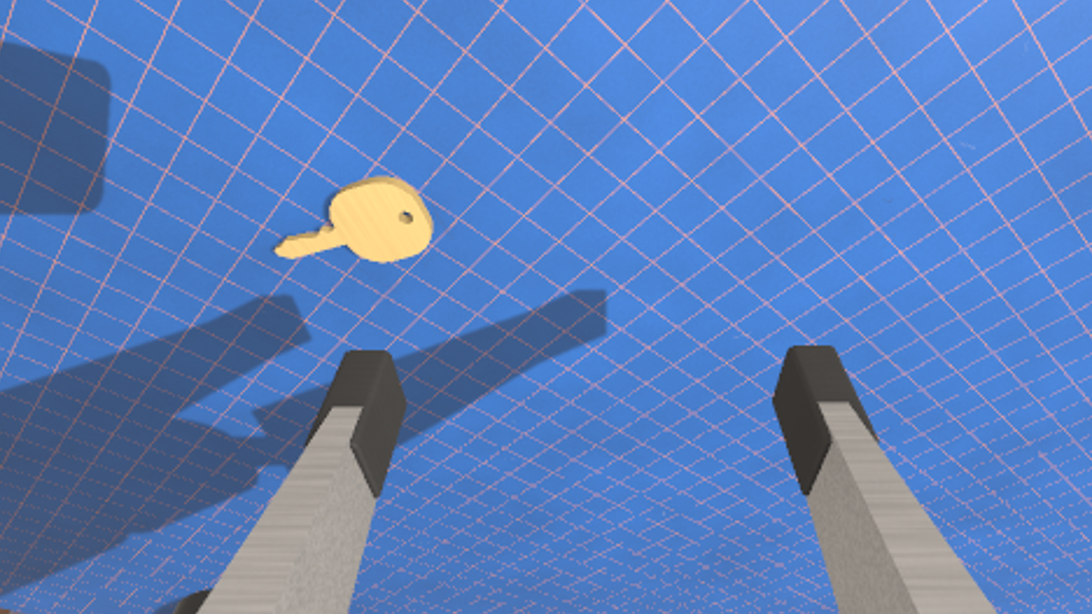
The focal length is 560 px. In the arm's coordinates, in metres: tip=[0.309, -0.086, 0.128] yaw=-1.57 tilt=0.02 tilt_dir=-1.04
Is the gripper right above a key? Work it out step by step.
Key: pixel (369, 222)
Going straight down, the gripper lands at: (582, 249)
Gap right in the image ~ -0.058 m
Gap up in the image ~ 0.014 m
Image right, in the arm's axes = (cos(yaw), sin(yaw)) = (cos(-1.57), sin(-1.57)) = (0.001, -1.000)
Image up, in the arm's axes = (-sin(yaw), cos(yaw)) = (1.000, 0.001)
Move = gap right * image right + gap up * image up = -0.058 * (0.001, -1.000) + 0.014 * (1.000, 0.001) = (0.014, 0.058) m
Target = tip + move = (0.309, -0.086) + (0.014, 0.058) = (0.323, -0.028) m
Distance to move = sqrt(0.014**2 + 0.058**2) = 0.060 m
Lined up (within 0.02 m)? 0.060 >= 0.02, so no
